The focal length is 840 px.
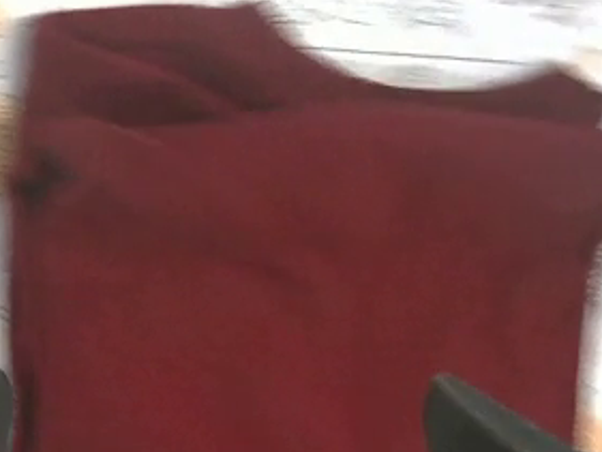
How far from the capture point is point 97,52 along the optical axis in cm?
24.6

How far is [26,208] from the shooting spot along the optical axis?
0.788 ft

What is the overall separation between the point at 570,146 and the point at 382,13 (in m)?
0.089

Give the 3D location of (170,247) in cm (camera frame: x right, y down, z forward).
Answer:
(-3.9, 0.7, 25.1)

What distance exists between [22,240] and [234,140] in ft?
0.234

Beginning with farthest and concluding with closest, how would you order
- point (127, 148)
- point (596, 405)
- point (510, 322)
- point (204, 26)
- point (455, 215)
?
point (596, 405) → point (510, 322) → point (455, 215) → point (204, 26) → point (127, 148)

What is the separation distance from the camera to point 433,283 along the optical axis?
0.328 meters

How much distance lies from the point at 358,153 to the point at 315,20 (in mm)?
51

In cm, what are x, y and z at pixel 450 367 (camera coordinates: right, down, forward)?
(6.0, 5.7, 34.2)

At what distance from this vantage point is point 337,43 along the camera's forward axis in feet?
1.002

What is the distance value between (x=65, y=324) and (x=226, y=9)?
0.113 meters

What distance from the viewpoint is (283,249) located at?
269 millimetres

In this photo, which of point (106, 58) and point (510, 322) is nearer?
point (106, 58)

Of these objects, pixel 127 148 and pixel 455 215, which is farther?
pixel 455 215

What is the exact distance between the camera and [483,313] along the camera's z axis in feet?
1.139

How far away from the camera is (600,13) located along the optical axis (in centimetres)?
38.1

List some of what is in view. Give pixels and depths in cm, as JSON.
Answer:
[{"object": "maroon t-shirt", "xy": [279, 326], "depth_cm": 28.0}]

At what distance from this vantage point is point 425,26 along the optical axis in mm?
327
